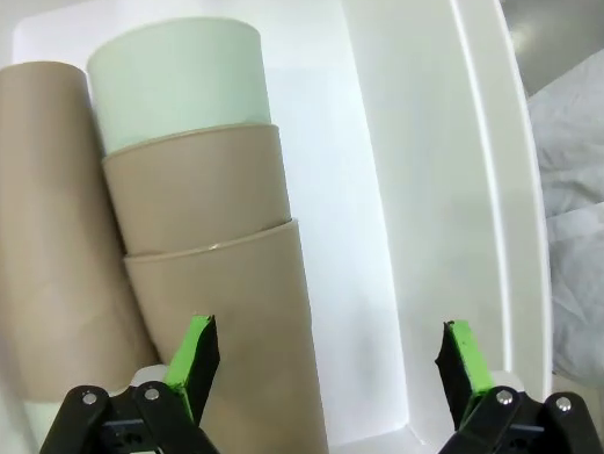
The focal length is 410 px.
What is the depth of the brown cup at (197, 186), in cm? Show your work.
True span ≈ 4.1 cm
Edges: (187, 133), (208, 244)
Span in the image = √((208 − 187)² + (244 − 133)²) = 113 px
Depth = focal length × true span ÷ span in the image = 410 × 4.1 ÷ 113 = 14.9 cm
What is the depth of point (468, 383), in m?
0.10
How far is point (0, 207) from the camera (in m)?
0.14
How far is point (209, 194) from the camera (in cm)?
14.7
